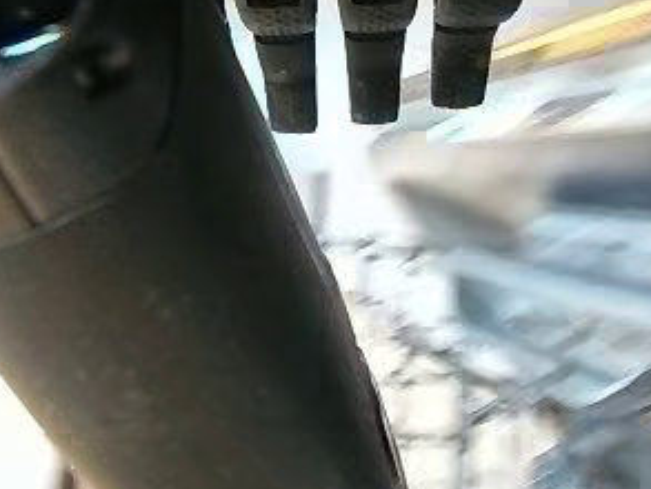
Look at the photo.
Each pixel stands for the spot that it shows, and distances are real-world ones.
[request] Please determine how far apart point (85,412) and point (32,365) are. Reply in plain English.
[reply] Around 0.3 in.
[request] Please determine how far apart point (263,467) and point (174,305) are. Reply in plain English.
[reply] Around 1.0 in.
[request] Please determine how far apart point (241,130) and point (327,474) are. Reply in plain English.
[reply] Around 1.7 in.
